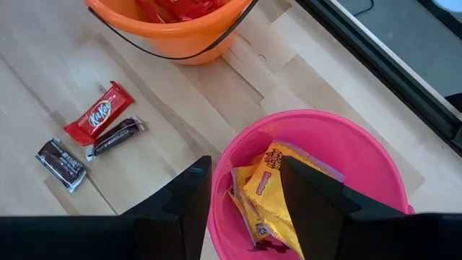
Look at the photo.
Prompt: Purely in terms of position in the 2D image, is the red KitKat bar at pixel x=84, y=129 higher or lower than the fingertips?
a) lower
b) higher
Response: b

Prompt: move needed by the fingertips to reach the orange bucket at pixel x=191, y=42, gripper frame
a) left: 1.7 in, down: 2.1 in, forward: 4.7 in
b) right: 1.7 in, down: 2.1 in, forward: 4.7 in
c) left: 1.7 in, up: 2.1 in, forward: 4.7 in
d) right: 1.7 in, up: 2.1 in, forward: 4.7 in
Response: c

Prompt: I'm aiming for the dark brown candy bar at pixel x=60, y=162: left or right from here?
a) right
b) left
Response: b

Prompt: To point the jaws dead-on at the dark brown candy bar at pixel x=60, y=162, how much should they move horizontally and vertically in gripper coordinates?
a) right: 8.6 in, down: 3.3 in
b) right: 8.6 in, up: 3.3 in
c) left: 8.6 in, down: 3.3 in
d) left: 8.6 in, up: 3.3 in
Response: c

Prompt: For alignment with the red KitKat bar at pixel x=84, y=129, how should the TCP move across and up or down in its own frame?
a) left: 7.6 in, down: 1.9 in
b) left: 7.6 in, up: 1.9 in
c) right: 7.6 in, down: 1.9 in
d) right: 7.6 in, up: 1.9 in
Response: a

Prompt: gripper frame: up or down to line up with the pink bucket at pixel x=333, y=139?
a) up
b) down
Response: b

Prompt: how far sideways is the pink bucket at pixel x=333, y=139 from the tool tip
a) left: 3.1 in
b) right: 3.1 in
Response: b

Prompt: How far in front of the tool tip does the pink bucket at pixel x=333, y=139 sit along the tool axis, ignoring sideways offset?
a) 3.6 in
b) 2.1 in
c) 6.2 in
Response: a

